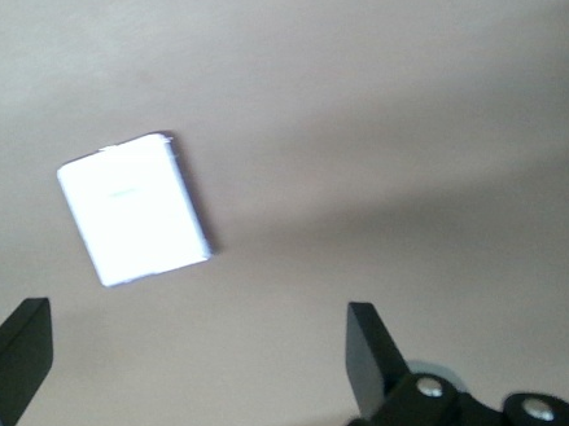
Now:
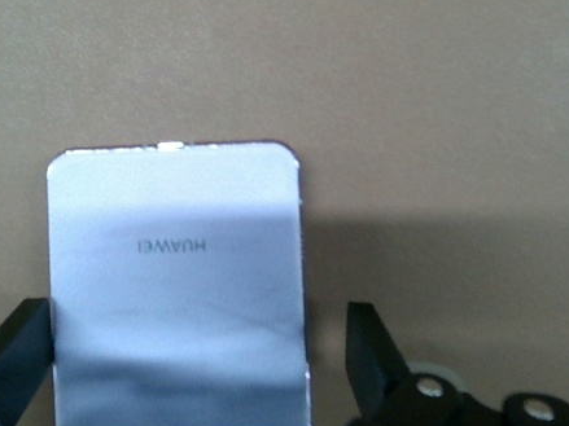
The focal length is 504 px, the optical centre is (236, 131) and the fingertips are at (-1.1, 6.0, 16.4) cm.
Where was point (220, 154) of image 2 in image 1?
[131, 147]
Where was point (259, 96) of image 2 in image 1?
[148, 107]
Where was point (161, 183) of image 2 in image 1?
[107, 170]
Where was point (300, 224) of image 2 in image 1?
[179, 167]
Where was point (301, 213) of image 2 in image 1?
[178, 161]
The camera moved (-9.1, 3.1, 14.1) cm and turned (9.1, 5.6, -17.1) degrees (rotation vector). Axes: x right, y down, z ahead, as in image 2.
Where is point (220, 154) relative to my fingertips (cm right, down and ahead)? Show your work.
In image 1: (131, 147)
Lens distortion: small
With the camera's turn undone = (131, 147) rotated by (-9.1, -5.6, 17.1) degrees = (65, 188)
Parallax in x = 65 − 220 = -155 px
Pixels from centre = 65 − 236 = -171 px
Depth = (focal length × move right − pixels from centre × move ahead) / parallax = (504 × (-9.1) − (-171) × 14.1) / (-155) = (-4586.4 − (-2411.1)) / (-155) = -2175.3 / (-155) = 14.0 cm
Right of the camera = (x − centre x) × depth / focal length = (220 − 236) × 14.0 / 504 = -0.4 cm
Down from the camera = (y − centre y) × depth / focal length = (154 − 131) × 14.0 / 504 = 0.6 cm
From the fingertips = (right, down, depth) − fingertips = (-0.4, 0.6, 14.0) − (-1.1, 6.0, 16.4) = (0.7, -5.4, -2.4) cm
Between the fingers? no
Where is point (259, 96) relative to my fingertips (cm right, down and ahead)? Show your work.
In image 1: (148, 107)
Lens distortion: small
With the camera's turn undone = (148, 107) rotated by (-9.1, -5.6, 17.1) degrees = (96, 154)
Parallax in x = 96 − 259 = -163 px
Pixels from centre = 96 − 236 = -140 px
Depth = (focal length × move right − pixels from centre × move ahead) / parallax = (504 × (-9.1) − (-140) × 14.1) / (-163) = (-4586.4 − (-1974)) / (-163) = -2612.4 / (-163) = 16.0 cm
Right of the camera = (x − centre x) × depth / focal length = (259 − 236) × 16.0 / 504 = 0.7 cm
Down from the camera = (y − centre y) × depth / focal length = (96 − 131) × 16.0 / 504 = -1.1 cm
From the fingertips = (right, down, depth) − fingertips = (0.7, -1.1, 16.0) − (-1.1, 6.0, 16.4) = (1.8, -7.1, -0.4) cm
Between the fingers? no
